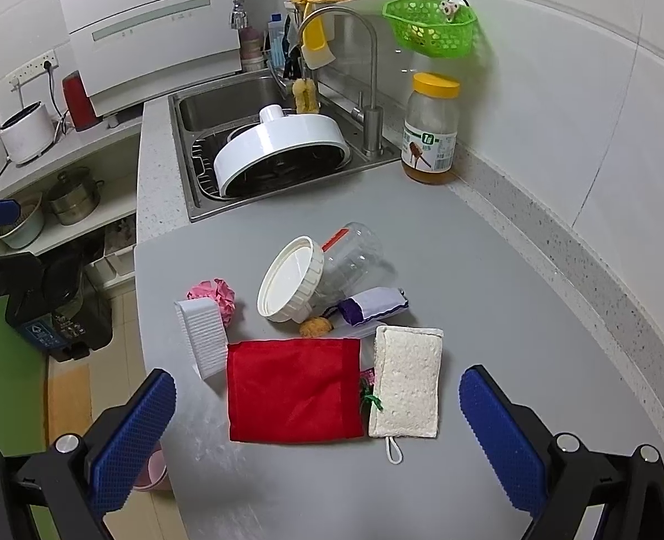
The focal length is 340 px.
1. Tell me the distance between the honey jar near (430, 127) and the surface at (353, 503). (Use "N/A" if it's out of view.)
488 mm
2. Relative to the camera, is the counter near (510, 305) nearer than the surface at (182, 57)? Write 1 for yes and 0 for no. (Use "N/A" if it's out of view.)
1
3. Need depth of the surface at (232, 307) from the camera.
363 mm
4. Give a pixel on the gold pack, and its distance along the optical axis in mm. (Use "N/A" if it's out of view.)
N/A
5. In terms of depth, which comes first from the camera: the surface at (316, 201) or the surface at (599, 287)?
the surface at (599, 287)
